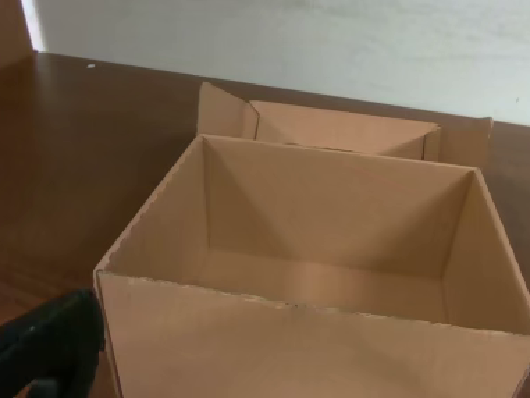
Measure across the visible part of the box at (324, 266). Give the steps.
True size ~ 19.8 cm
Edges: (98, 266), (516, 266)
Size in the image = 516 - 98 = 418 px
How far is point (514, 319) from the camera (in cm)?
21.0
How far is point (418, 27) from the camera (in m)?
0.577
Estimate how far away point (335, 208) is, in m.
0.330
